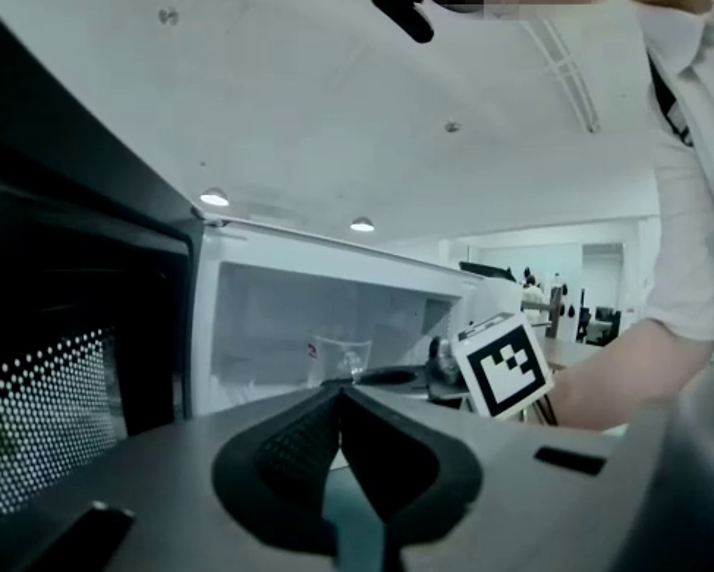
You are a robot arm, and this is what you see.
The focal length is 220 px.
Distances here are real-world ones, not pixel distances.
distance from the spot at (222, 258) to the spot at (261, 85) is roughly 369 cm
In the real scene, the spot at (213, 239) and the spot at (534, 195) are separated by 407 cm, point to point.
Along the camera's viewing axis, the spot at (481, 216) is 354 cm out.
The picture puts the spot at (261, 85) at a depth of 225 cm.
In camera coordinates, the spot at (247, 151) has a depth of 368 cm.
The depth of the spot at (213, 239) is 13 cm.
